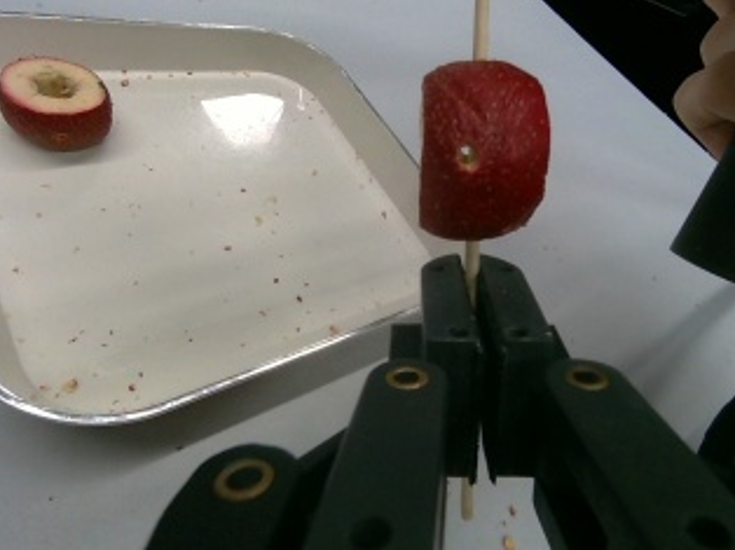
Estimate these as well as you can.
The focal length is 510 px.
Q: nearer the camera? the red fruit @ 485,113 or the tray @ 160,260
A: The red fruit
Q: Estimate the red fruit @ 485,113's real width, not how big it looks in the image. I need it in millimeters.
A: 21 mm
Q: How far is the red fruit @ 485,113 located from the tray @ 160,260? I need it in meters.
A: 0.117 m
